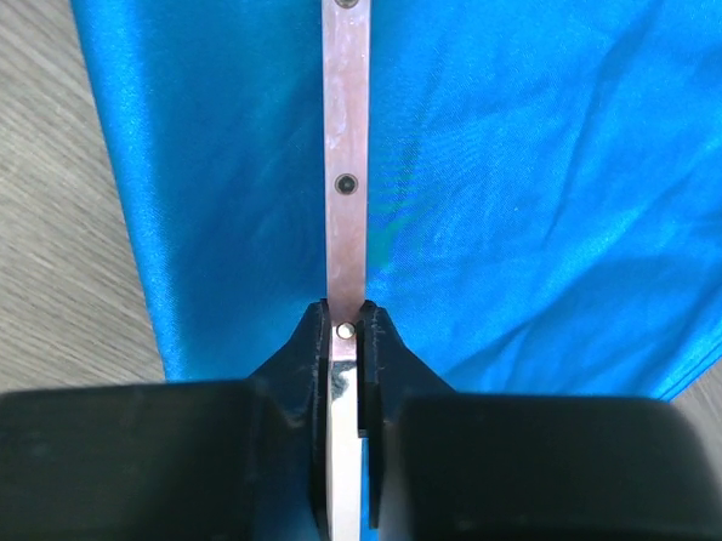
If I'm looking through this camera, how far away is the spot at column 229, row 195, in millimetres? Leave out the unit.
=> 133
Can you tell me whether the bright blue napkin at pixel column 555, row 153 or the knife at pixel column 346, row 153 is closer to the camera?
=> knife
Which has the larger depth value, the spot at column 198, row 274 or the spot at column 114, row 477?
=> spot at column 198, row 274
